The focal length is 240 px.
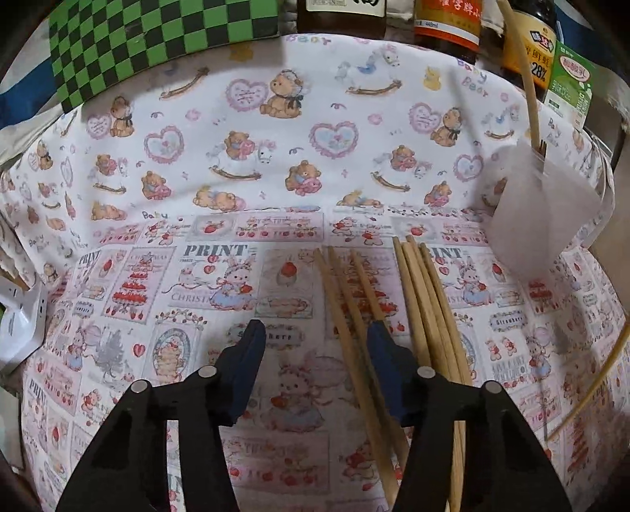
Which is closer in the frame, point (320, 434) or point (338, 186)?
point (320, 434)

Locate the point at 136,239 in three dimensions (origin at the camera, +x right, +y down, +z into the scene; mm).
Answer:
(-171, -22, 188)

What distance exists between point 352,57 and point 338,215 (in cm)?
13.0

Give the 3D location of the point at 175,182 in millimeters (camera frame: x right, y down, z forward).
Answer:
(-118, -69, 175)

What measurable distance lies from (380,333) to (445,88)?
179mm

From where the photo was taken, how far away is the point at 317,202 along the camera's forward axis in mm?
211

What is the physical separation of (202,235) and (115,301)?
9.6 cm

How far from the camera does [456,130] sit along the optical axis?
15.5cm

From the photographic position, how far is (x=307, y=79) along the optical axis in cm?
12.7

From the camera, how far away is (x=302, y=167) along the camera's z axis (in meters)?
0.184

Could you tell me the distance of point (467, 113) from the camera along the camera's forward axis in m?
0.140

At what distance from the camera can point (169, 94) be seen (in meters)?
0.116

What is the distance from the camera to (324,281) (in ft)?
0.524

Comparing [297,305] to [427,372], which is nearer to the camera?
[427,372]

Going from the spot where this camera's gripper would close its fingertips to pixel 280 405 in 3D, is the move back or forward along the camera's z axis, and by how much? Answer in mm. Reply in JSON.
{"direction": "back", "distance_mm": 23}

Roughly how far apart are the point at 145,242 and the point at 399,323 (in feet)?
0.729

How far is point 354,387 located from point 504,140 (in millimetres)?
245

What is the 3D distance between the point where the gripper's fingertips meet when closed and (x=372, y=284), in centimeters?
5.3

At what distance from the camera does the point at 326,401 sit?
11.0 cm

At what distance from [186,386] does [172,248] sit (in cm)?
14.8

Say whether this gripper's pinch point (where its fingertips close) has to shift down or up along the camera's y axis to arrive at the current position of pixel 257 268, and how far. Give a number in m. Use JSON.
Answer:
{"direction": "up", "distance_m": 0.031}

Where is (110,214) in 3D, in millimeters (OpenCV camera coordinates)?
(-214, -51, 184)

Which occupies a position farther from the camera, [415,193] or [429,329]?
[415,193]

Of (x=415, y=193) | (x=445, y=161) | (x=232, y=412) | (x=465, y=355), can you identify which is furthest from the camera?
(x=415, y=193)

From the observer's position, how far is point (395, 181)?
0.649ft

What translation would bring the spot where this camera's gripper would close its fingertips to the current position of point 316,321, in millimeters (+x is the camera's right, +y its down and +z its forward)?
(2, 0, 10)

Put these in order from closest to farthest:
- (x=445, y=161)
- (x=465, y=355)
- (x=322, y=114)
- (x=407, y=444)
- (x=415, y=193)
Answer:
(x=407, y=444) → (x=465, y=355) → (x=322, y=114) → (x=445, y=161) → (x=415, y=193)
